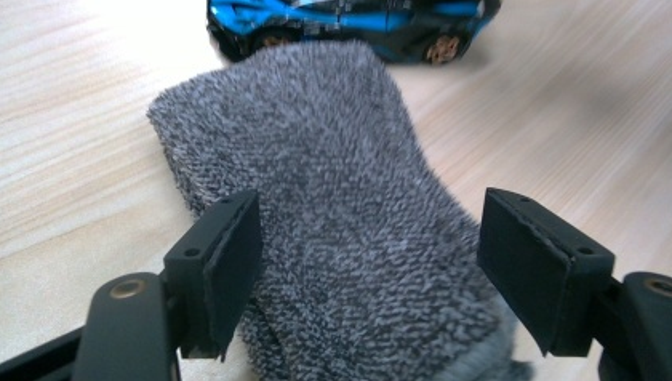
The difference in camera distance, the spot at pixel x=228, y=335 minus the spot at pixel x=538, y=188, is -9.5 centimetres.
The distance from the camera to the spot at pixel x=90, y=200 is 13.0 centimetres.
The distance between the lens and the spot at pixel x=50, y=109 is 14.6 centimetres.
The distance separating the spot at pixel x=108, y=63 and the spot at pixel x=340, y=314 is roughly 16.1 centimetres.
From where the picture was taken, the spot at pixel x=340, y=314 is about 8.8 centimetres away.
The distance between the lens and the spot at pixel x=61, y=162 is 13.5 centimetres.
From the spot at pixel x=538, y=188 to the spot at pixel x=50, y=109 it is 22.1 centimetres.
